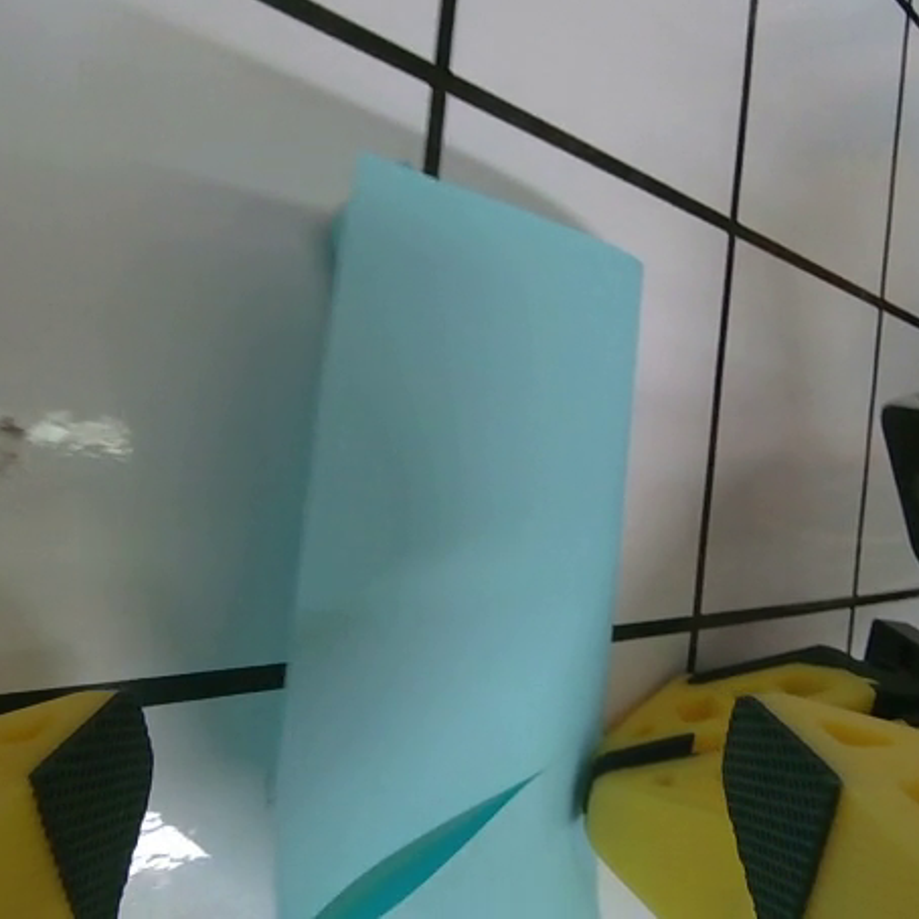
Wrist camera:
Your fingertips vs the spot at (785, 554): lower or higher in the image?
lower

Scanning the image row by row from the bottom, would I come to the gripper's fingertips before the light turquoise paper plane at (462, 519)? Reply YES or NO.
YES

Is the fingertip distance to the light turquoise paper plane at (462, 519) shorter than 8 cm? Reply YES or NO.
YES

